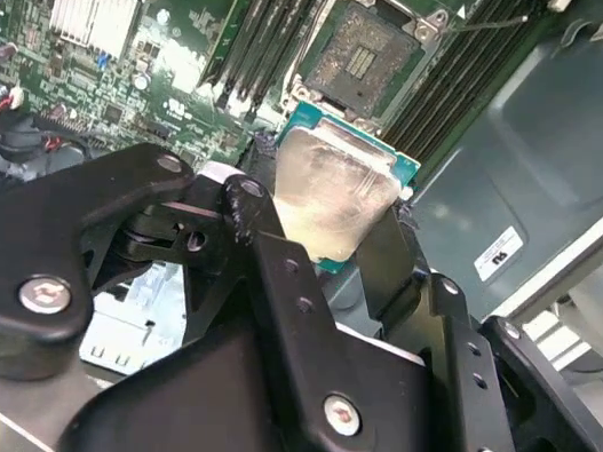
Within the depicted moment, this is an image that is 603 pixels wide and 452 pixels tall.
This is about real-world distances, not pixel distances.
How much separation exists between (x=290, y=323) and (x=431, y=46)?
0.853ft

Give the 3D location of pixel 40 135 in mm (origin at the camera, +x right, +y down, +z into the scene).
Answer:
(-186, -64, 318)

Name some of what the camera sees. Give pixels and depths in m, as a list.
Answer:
- cpu (333,189): 0.145 m

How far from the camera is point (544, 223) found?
0.223m

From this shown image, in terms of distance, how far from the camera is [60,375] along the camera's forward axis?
0.201 feet

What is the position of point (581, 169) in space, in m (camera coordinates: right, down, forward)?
(0.134, -0.027, 0.216)

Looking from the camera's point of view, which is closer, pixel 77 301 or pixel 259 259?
pixel 77 301

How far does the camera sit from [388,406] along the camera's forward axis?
0.077 meters

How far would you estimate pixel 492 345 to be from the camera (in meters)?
0.110

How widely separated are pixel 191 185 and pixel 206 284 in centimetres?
2.4

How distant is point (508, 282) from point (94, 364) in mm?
299

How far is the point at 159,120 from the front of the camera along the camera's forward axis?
316 mm

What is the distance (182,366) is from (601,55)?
269mm

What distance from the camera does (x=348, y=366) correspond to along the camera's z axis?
7.1 cm

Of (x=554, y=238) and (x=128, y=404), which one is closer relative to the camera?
(x=128, y=404)

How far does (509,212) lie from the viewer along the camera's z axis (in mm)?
248

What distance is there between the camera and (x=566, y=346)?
482 mm

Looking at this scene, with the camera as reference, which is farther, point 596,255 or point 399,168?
point 596,255
